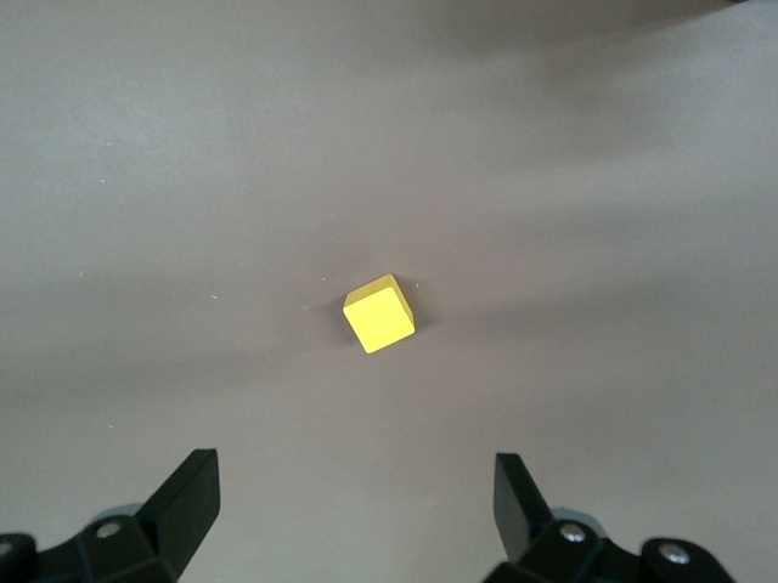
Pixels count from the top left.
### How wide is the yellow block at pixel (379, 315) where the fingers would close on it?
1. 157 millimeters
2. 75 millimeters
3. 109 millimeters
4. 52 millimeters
4. 52 millimeters

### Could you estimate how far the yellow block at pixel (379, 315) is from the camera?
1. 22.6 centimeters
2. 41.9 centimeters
2. 41.9 centimeters

